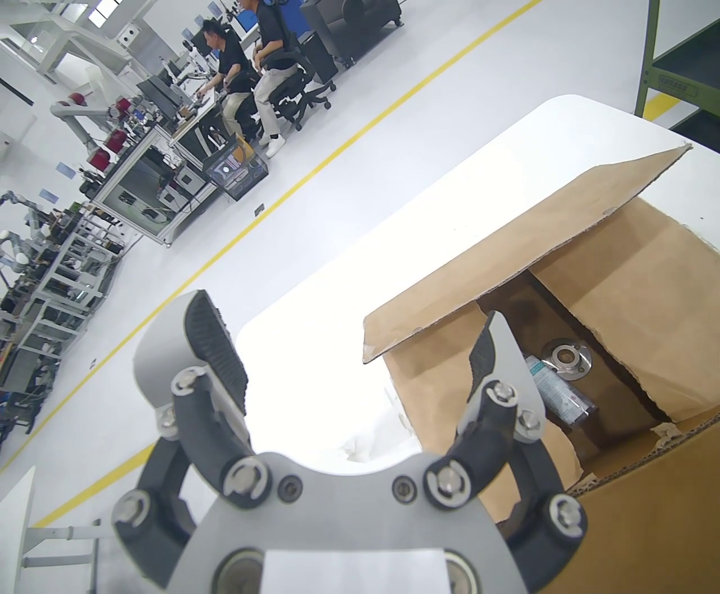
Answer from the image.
What's the length of the vector from the surface at (229,215) to the box at (635,293)?
A) 294 cm B) 489 cm
A)

Depth of the surface at (365,301) from the viewer?
A) 57 cm B) 397 cm C) 109 cm D) 208 cm
A)

In this image, which is closer: the surface at (229,215) or the box at (635,293)?
A) the surface at (229,215) B) the box at (635,293)
B)

